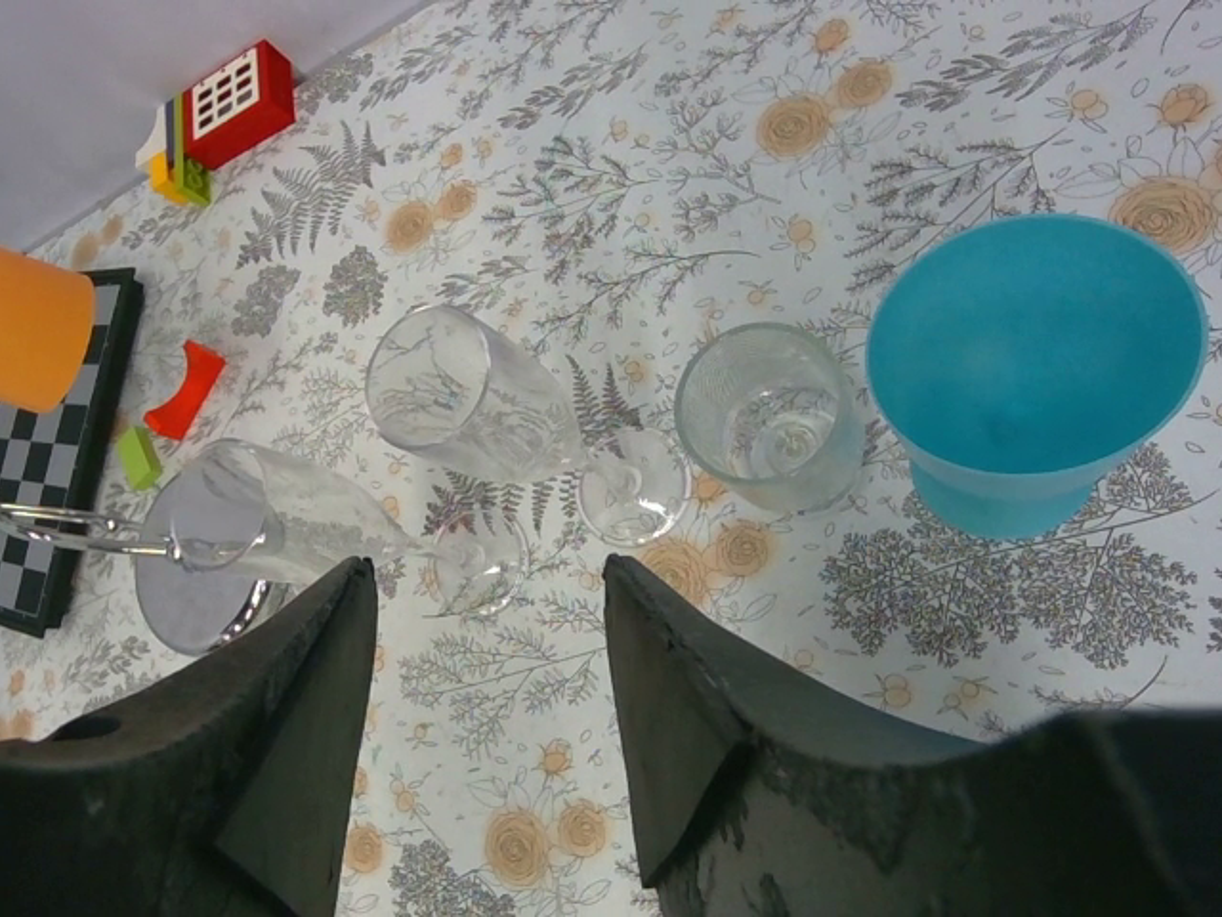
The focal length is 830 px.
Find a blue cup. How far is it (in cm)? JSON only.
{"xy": [1037, 365], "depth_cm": 24.9}
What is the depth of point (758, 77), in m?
0.481
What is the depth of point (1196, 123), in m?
0.370
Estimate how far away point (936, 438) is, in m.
0.252
